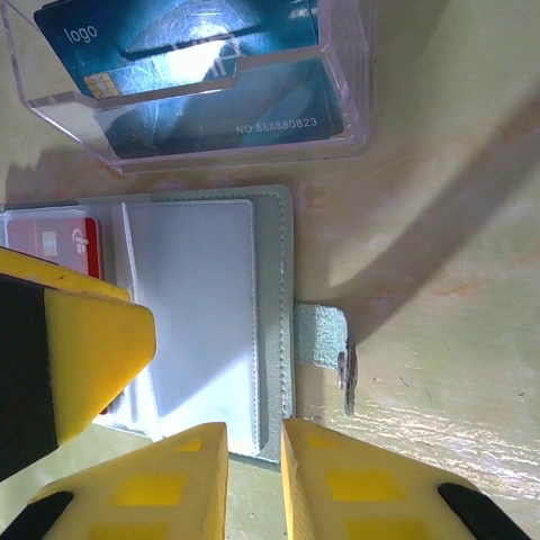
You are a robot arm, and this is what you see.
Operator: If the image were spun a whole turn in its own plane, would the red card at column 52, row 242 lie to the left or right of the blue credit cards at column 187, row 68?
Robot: Left
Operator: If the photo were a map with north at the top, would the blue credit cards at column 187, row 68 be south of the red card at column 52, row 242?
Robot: No
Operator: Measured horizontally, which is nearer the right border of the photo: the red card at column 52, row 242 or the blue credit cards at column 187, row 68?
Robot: The blue credit cards
